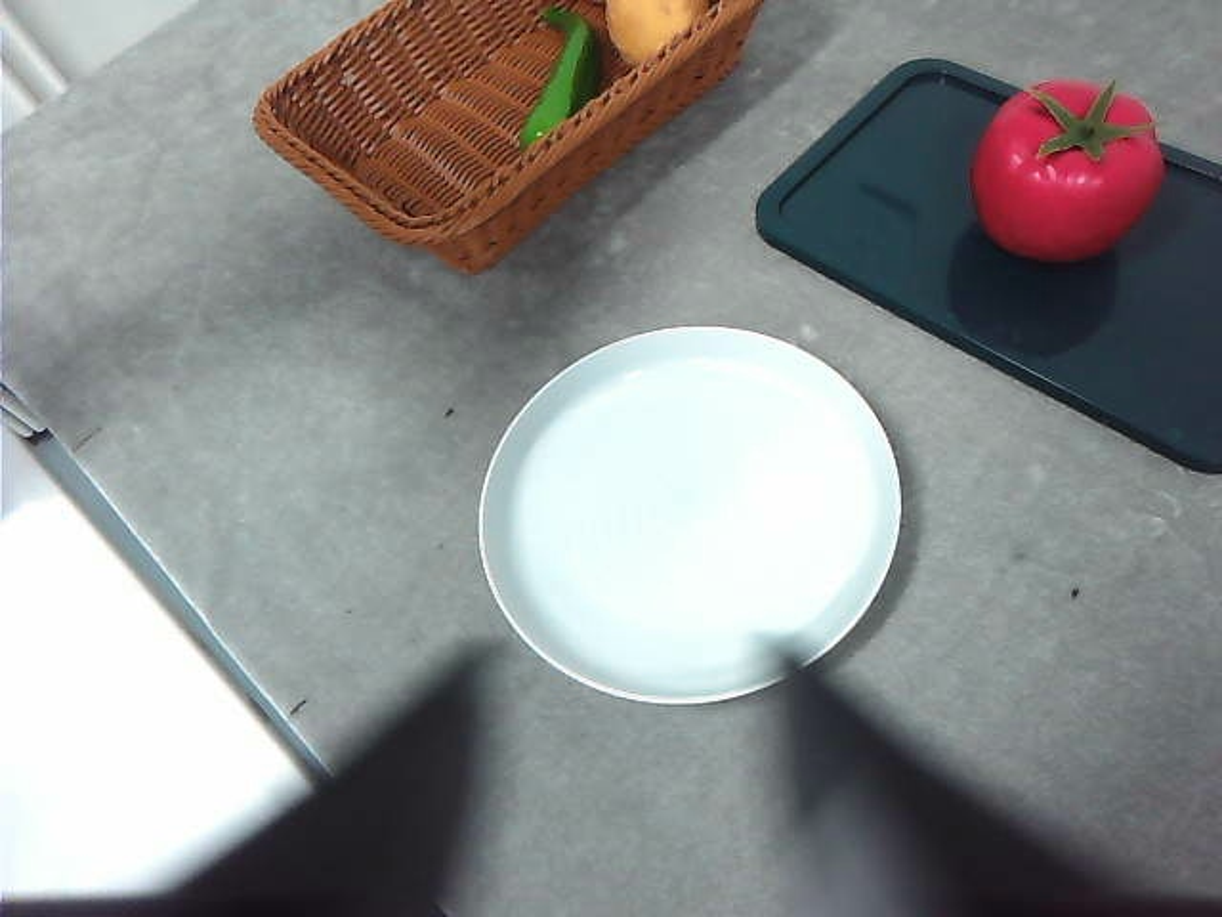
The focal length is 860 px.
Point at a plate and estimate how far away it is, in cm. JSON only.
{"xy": [690, 509], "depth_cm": 39.2}
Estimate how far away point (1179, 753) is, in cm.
31.1
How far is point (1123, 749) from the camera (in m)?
0.315
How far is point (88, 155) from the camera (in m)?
0.627
